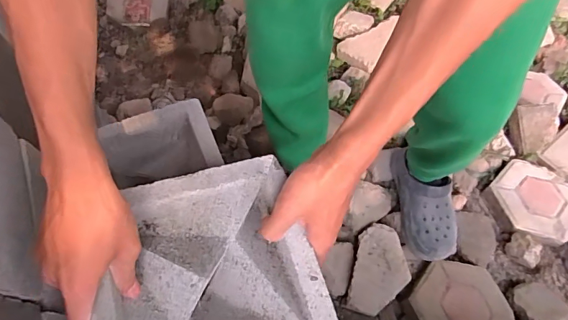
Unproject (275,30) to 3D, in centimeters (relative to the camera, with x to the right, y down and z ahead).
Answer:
(-1.5, -18.5, 59.2)

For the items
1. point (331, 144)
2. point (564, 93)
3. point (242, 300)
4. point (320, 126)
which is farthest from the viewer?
point (564, 93)

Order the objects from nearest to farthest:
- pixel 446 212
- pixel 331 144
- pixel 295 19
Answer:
pixel 331 144 < pixel 295 19 < pixel 446 212

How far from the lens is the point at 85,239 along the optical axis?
0.988 ft

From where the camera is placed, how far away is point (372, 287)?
0.906 m

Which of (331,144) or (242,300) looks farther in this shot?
(242,300)

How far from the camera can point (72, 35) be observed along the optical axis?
29.8 cm

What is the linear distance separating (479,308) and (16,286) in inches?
34.77

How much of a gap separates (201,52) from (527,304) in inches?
41.96

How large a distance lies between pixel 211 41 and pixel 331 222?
1060 mm

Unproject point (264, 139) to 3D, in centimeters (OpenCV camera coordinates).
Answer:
(-5.6, -5.4, 110.9)

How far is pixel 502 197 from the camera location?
1030 millimetres

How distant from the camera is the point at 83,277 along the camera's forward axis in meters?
0.307

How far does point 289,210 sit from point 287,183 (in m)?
0.024

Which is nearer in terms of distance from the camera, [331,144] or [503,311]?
[331,144]

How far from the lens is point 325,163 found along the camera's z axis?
357 mm

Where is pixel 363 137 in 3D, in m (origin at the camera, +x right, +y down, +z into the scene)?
(0.064, -0.018, 0.347)

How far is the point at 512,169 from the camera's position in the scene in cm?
109.0

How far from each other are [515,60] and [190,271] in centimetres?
47.2

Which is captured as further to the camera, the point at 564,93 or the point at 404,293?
the point at 564,93

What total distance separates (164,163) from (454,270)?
0.695m

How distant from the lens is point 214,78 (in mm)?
1256

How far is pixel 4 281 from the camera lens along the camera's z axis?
1.049 ft
